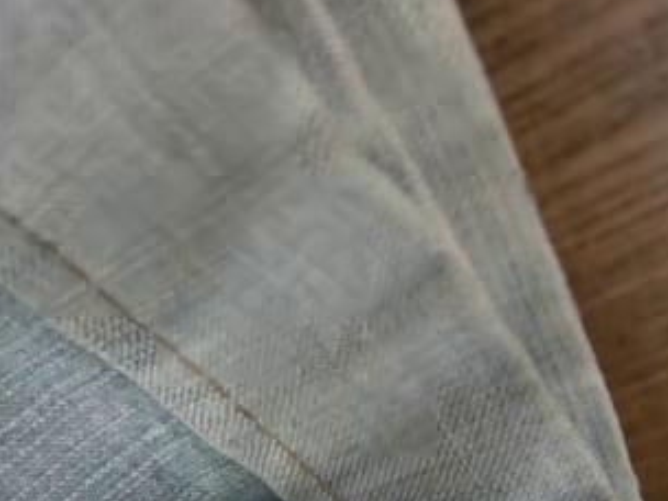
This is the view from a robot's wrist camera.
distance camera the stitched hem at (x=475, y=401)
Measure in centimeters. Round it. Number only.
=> 8
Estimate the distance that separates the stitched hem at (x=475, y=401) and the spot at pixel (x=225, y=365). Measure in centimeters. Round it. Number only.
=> 3
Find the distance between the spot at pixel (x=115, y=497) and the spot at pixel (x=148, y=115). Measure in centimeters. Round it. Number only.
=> 5
